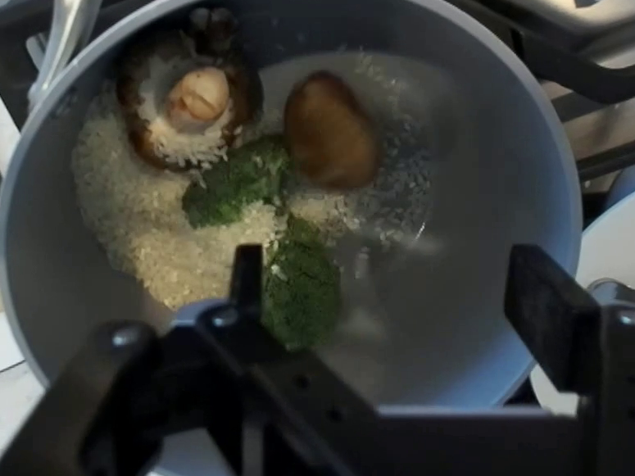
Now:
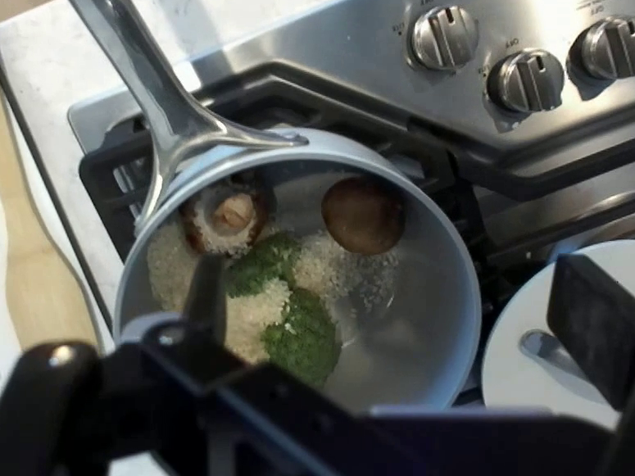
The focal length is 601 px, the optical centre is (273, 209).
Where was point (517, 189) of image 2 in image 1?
[601, 86]
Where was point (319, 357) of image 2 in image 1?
[318, 312]
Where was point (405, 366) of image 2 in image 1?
[437, 327]
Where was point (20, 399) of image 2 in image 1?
on the gripper
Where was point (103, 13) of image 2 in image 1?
out of view
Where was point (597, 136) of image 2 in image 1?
out of view
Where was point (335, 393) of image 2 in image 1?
[337, 361]
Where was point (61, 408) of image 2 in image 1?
on the gripper
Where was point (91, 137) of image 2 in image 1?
out of view
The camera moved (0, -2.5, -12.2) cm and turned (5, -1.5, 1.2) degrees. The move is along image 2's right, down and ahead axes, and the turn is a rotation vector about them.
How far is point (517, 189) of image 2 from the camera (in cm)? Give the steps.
Match in image 1: (601, 86)
Lens distortion: small
Without the rotation = (601, 86) rotated by (-5, 1.5, -1.2) degrees = (615, 131)
Parallax in x = 615 - 517 = 98 px
Pixels from centre = 615 - 273 = 342 px
Depth = (focal length · move right - pixels from centre · move ahead) / parallax = (601 · 0 - 342 · (-12.2)) / 98 = (0 - (-4172.4)) / 98 = 4172.4 / 98 = 42.6 cm
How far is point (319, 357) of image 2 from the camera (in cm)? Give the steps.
Match in image 1: (318, 312)
Lens distortion: small
Without the rotation = (318, 312) rotated by (-5, 1.5, -1.2) degrees = (338, 366)
Parallax in x = 338 - 319 = 19 px
Pixels from centre = 338 - 273 = 65 px
Depth = (focal length · move right - pixels from centre · move ahead) / parallax = (601 · 0 - 65 · (-12.2)) / 19 = (0 - (-793)) / 19 = 793 / 19 = 41.7 cm
